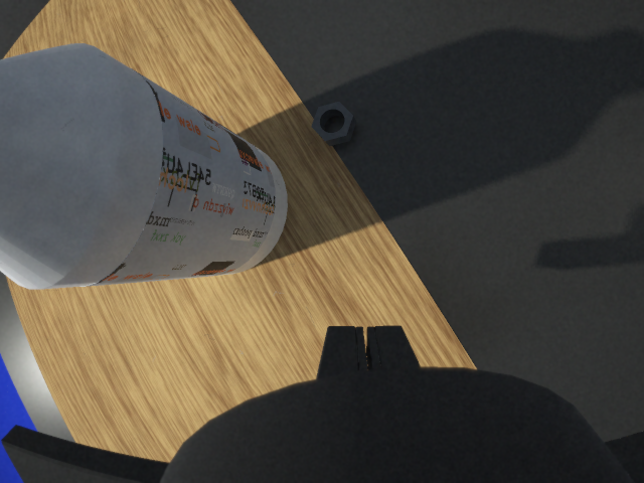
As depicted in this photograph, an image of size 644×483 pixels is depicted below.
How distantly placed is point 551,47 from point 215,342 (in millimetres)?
211

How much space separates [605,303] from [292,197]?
14.6 cm

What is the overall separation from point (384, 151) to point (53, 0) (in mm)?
311

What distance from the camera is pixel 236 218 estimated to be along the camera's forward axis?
12.9 centimetres

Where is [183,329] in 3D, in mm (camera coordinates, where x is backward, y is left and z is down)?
(-185, 69, 43)

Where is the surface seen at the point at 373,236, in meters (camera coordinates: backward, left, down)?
(-0.163, -0.022, -0.002)

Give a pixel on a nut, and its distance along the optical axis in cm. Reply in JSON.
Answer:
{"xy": [328, 114], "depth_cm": 16.5}

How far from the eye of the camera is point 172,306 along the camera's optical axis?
18.7 cm

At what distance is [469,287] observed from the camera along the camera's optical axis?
0.153 meters

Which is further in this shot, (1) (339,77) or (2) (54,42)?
(2) (54,42)

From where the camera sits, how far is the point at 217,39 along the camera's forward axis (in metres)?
0.187

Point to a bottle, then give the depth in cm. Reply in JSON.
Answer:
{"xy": [92, 173], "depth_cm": 6.8}

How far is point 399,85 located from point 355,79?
0.066 feet

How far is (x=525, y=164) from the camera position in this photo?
0.148 meters

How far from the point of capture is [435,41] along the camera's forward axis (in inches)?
6.27

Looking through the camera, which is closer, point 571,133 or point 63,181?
point 63,181

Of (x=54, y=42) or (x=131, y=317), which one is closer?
(x=131, y=317)

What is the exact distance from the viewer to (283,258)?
0.173 m

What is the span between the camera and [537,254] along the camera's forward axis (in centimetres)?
14.6
